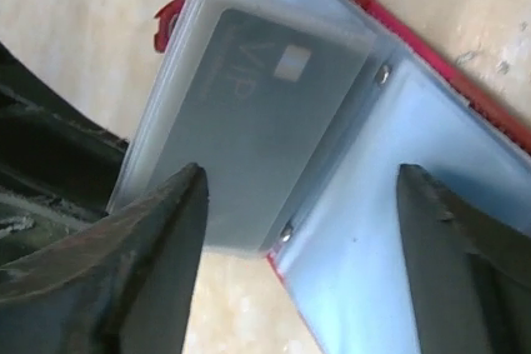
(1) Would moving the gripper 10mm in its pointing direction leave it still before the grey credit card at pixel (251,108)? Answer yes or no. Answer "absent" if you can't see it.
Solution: yes
